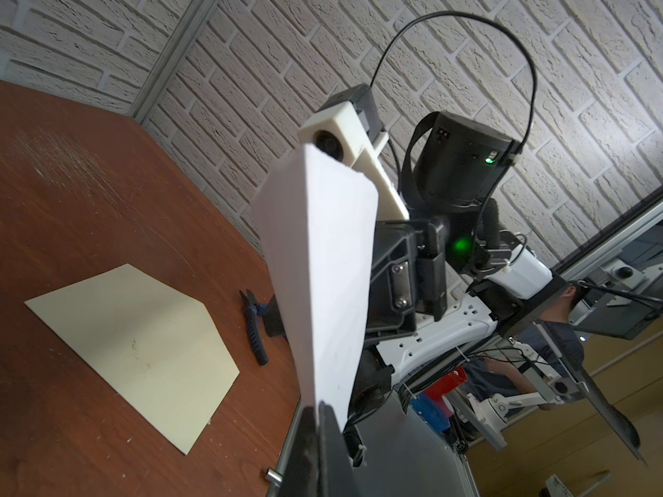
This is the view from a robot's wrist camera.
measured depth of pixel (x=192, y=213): 61.5 cm.
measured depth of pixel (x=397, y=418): 68.8 cm.
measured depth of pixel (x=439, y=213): 23.9 cm.
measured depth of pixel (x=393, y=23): 63.4 cm.
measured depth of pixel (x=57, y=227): 34.6 cm.
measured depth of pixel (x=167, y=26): 66.3 cm.
